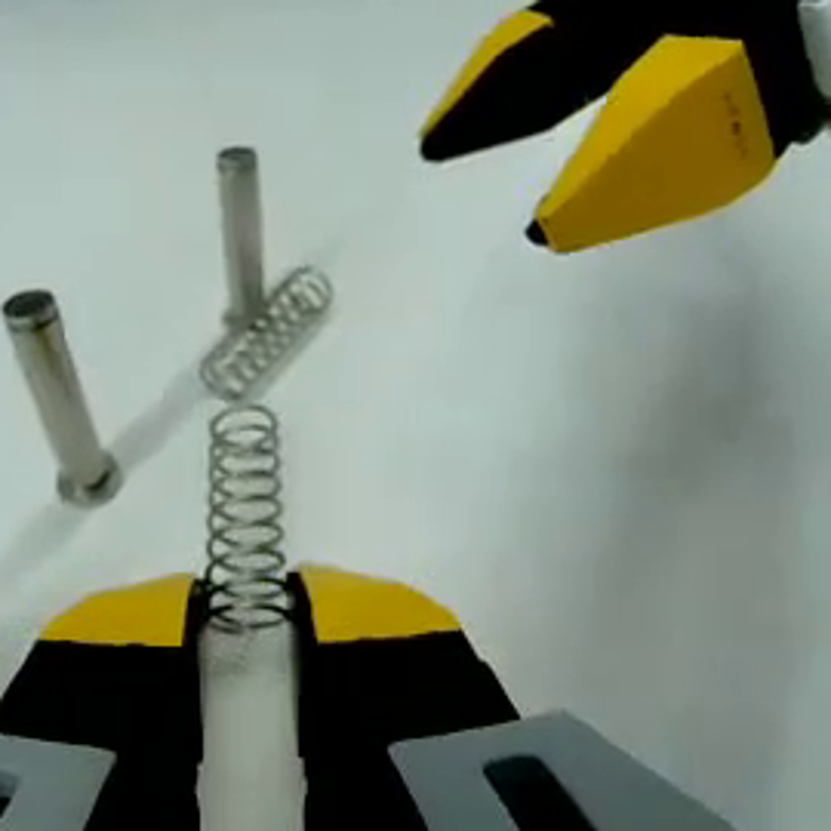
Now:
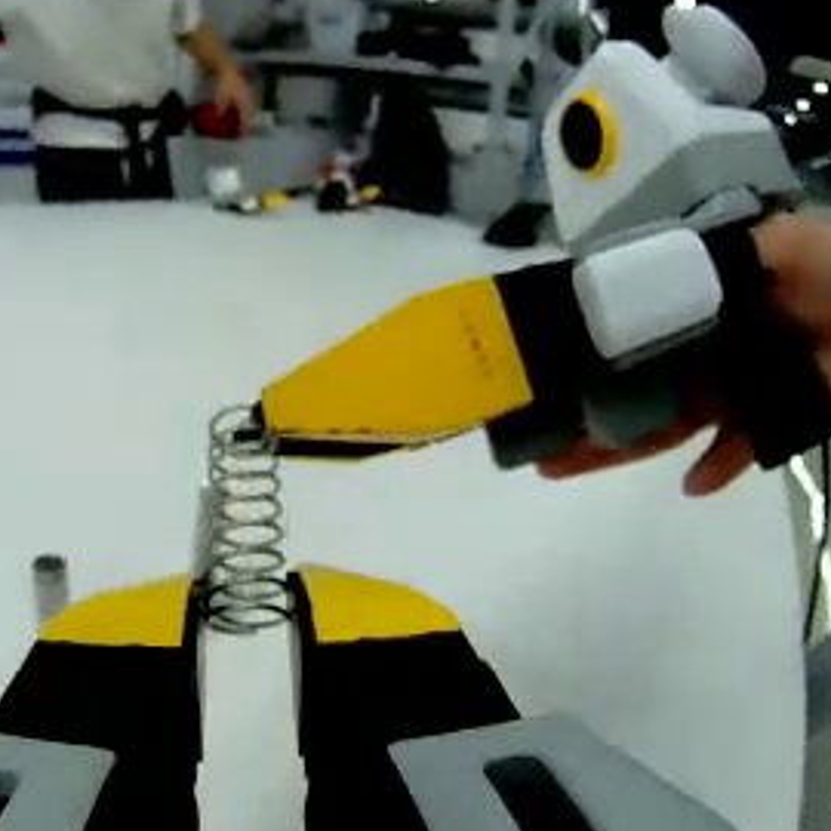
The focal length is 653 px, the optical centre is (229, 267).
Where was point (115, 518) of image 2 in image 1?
[110, 265]
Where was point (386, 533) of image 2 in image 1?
[443, 216]
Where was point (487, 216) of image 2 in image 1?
out of view
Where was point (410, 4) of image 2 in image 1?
out of view
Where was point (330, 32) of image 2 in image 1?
out of view
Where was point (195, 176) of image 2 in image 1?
out of view
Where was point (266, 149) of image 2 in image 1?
out of view
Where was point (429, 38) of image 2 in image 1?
out of view
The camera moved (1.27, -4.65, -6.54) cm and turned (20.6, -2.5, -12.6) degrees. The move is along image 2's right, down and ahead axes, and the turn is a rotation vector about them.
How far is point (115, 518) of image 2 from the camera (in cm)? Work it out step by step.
Match in image 1: (110, 265)
Lens distortion: too large to triangulate
Depth by eye ≈ 30.7 cm
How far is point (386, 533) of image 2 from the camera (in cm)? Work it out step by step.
Match in image 1: (443, 216)
Lens distortion: too large to triangulate
Depth by eye ≈ 31.8 cm
